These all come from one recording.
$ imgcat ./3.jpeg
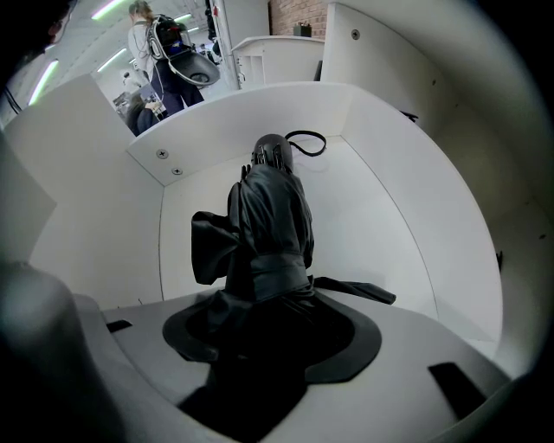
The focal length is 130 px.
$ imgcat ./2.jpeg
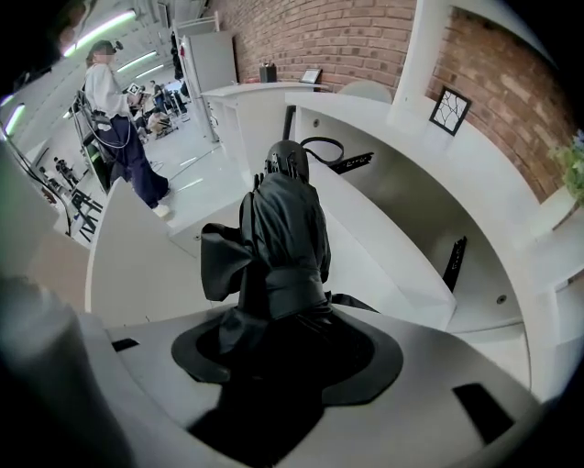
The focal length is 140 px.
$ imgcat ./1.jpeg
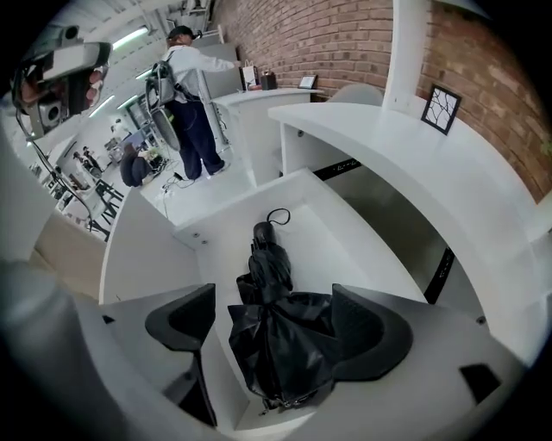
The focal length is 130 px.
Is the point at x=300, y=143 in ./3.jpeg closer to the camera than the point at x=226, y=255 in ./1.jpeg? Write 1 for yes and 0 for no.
1
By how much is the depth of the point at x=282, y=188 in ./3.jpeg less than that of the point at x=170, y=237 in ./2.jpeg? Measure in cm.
7.9 cm
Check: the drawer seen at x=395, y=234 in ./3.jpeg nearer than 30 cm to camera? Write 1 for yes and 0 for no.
1
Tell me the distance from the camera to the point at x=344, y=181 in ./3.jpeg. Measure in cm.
Around 14.3 cm
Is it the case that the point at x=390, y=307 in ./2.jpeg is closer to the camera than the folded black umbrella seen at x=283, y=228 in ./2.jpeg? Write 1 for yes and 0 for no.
0
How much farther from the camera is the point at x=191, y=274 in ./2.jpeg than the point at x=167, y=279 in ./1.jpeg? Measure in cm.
3.9 cm
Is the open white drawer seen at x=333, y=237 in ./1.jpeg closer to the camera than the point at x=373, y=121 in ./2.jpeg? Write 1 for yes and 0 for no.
0
